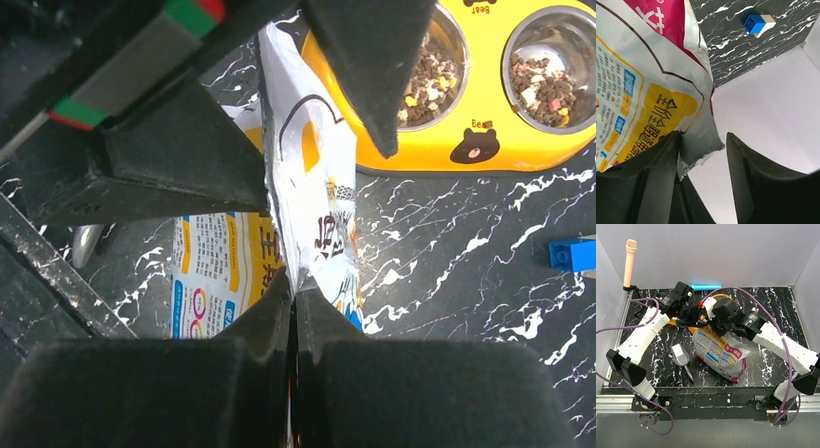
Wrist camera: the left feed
Q: How far is the blue brick at pixel column 568, row 254 from me, looking through this camera, in centimeters? No need to be exact. Format: JSON
A: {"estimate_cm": 41}
Q: Would a 10 cm advance of the TCP along its approach vector fall short of the yellow double bowl at pixel column 419, row 154? Format: JSON
A: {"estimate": true}
Q: To grab the blue brick at pixel column 568, row 254, do I steer left or right? Format: JSON
A: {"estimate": "right"}
Q: I need to center on the yellow double bowl at pixel column 419, row 154. Shift left or right? Format: JSON
A: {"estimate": "right"}
